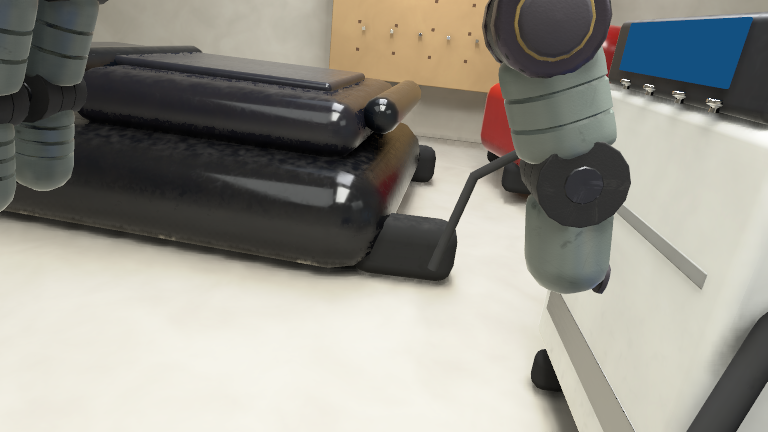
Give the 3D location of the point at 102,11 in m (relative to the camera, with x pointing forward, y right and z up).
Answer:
(5.316, -3.028, 2.200)

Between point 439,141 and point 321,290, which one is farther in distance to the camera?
point 439,141

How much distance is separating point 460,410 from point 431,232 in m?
0.851

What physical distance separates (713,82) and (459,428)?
1108 mm

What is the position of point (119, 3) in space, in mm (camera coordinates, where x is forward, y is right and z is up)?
(5276, -2824, 2269)

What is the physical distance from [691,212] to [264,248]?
1707mm

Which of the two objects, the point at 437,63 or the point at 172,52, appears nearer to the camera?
the point at 172,52

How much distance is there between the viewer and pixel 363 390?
156.7 cm

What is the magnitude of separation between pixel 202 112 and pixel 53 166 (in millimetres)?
2161

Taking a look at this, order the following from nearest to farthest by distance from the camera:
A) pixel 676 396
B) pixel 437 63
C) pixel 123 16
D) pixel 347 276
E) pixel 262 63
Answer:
pixel 676 396
pixel 347 276
pixel 262 63
pixel 437 63
pixel 123 16

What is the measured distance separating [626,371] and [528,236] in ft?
3.261

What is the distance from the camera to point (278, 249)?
2.167 m

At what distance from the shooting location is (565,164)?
0.164 meters

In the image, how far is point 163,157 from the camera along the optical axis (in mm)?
2188

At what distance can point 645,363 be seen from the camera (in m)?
0.950

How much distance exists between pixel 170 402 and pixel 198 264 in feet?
2.893

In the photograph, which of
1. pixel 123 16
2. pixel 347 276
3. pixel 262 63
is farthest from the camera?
pixel 123 16

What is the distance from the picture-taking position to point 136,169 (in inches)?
85.36

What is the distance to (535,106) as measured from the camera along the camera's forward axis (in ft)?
0.525

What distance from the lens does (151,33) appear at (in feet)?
17.586

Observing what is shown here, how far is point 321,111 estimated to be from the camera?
216.9 cm

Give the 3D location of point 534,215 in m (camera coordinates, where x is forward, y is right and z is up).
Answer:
(0.181, 0.055, 0.000)
